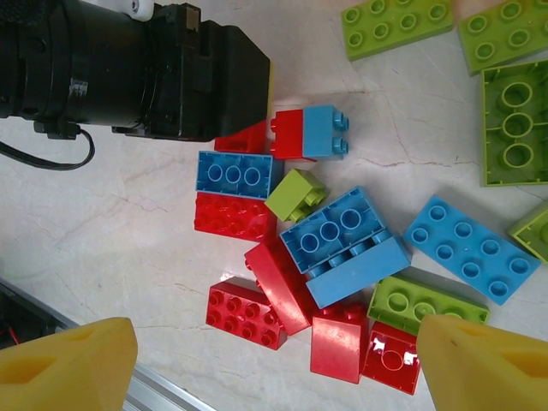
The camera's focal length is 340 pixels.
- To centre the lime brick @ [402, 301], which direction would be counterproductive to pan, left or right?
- Left.
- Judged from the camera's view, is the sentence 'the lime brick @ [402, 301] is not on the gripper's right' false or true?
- False.
